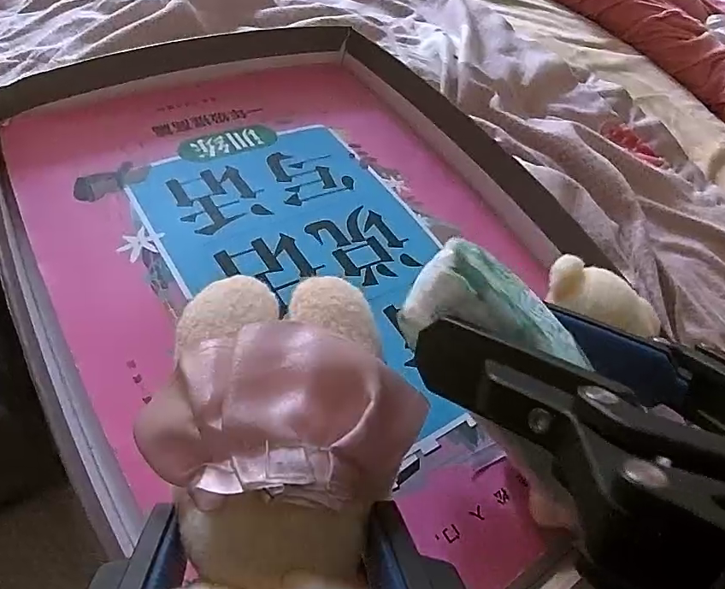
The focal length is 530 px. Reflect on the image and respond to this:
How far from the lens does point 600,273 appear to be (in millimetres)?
192

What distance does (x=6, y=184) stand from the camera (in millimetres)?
195

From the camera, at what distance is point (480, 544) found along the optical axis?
15.9 centimetres

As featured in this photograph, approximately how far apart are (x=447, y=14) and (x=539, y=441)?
433mm

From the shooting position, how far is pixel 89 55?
0.866 ft

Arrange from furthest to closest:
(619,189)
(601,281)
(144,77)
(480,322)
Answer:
1. (619,189)
2. (144,77)
3. (601,281)
4. (480,322)

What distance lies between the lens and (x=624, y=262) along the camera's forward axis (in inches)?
10.71

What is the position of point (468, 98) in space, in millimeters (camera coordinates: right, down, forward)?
(75, -135, 339)

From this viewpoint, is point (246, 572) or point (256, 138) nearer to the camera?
point (246, 572)

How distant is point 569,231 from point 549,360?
15.0cm

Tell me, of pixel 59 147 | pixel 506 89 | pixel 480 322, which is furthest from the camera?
pixel 506 89

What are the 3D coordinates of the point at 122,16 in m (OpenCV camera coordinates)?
(-0.153, -0.200, 0.300)

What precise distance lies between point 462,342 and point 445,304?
0.037 feet

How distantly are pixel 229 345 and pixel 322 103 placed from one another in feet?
0.73

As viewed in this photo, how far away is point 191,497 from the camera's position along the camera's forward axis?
9.5cm

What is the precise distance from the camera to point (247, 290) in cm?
11.9

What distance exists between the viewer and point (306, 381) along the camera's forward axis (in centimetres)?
10.2

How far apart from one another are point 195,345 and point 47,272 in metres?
0.12

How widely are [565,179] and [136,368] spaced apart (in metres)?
0.25

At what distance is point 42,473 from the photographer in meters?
0.13

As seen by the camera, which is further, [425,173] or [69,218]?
[425,173]

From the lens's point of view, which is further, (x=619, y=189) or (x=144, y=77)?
(x=619, y=189)

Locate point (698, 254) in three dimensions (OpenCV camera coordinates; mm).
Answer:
(242, -39, 321)
